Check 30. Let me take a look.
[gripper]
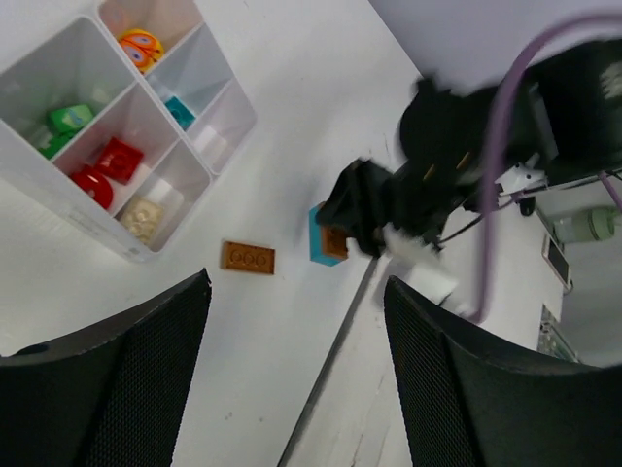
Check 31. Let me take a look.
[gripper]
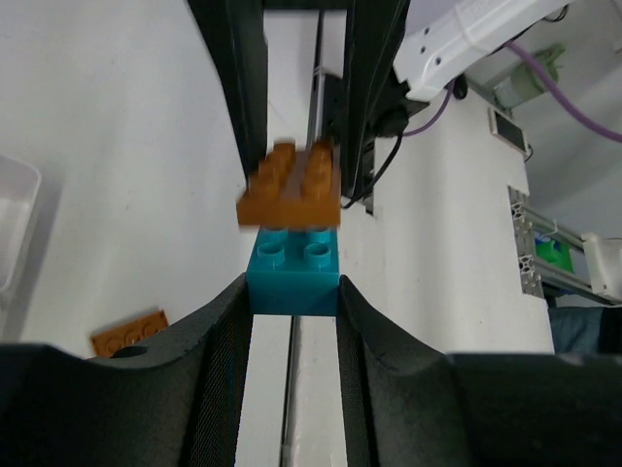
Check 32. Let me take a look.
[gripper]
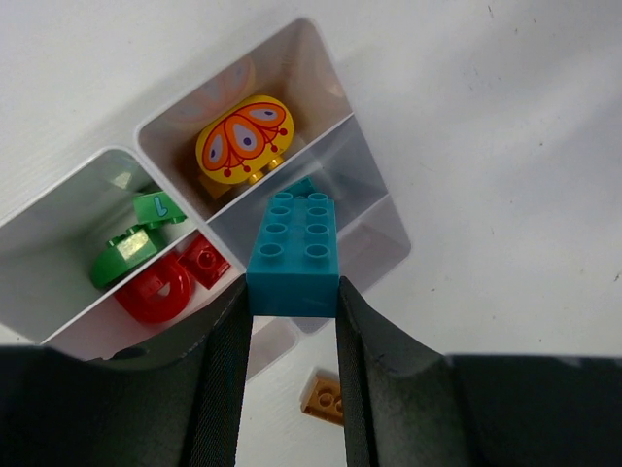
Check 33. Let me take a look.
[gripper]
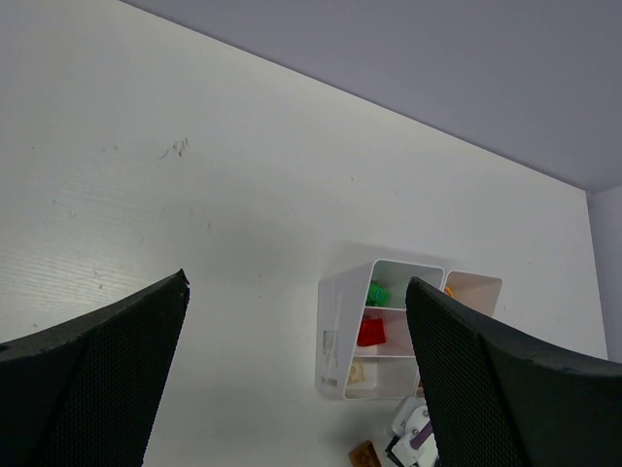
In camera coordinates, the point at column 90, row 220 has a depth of 40.5 cm.
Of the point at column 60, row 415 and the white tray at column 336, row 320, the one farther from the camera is the white tray at column 336, row 320.
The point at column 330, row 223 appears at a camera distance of 53.4 cm.
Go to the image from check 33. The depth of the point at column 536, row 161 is 74.1 cm.
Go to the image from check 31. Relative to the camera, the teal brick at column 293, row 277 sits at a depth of 12.8 cm.
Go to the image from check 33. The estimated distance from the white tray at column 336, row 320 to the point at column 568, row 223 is 62.3 cm.
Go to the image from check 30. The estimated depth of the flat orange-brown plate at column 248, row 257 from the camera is 44.1 cm.
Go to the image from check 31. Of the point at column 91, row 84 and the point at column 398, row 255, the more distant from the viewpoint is the point at column 398, row 255.
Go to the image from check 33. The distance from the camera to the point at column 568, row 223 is 78.2 cm.
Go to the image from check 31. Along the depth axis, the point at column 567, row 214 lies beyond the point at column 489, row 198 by 72.9 cm.
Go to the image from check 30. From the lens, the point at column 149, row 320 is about 9.7 cm away.
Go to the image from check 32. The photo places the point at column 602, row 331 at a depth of 37.2 cm.
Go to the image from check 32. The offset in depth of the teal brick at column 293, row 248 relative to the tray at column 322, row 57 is -4.0 cm.
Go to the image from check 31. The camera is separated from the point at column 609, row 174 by 135.3 cm.
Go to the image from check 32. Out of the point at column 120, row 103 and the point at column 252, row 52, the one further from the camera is the point at column 120, row 103.
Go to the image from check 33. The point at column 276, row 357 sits 45.8 cm from the camera.
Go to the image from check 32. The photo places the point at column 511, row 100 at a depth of 32.9 cm.
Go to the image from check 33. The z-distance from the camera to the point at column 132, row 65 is 46.2 cm.
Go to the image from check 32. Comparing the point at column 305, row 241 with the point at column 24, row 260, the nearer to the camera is the point at column 305, row 241.
